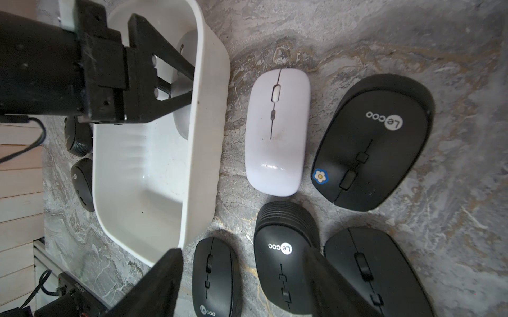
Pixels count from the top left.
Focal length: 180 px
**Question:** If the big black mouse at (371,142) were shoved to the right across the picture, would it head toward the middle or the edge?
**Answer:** the edge

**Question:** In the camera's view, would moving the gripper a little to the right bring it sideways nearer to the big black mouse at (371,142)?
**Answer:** yes

